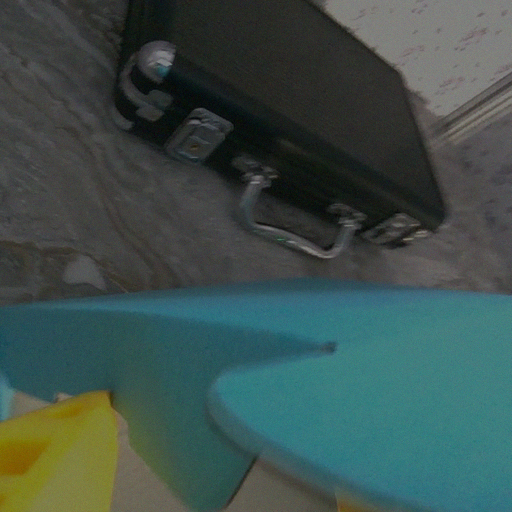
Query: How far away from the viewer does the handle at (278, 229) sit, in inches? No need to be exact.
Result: 12 inches
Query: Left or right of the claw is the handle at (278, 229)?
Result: Right
